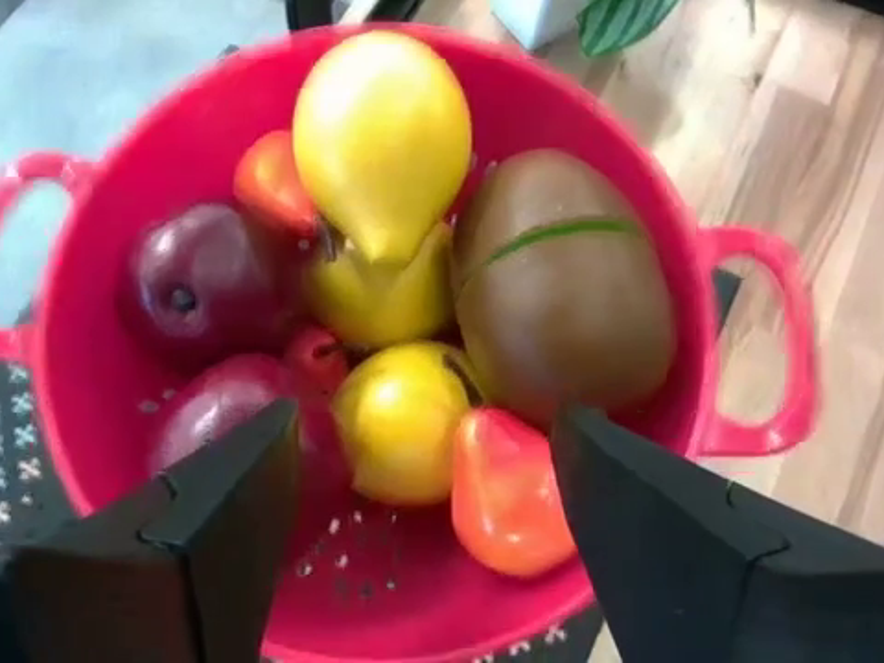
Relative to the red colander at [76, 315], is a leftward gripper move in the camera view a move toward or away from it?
toward
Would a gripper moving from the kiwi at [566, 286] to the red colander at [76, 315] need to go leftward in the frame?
yes
